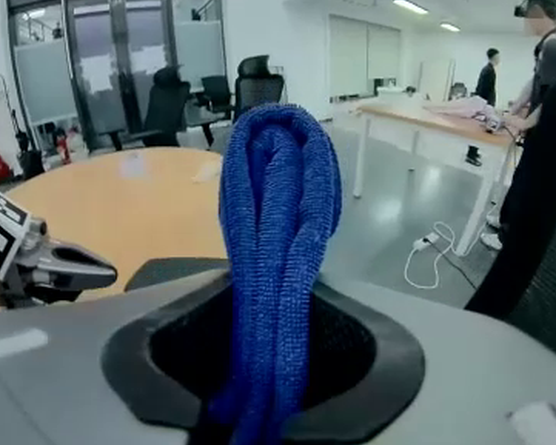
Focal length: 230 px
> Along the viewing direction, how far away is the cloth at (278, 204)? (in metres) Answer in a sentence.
The depth is 0.1m.
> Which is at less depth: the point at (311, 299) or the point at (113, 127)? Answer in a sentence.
The point at (311, 299) is closer.
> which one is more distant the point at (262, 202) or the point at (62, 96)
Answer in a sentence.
The point at (62, 96) is farther.
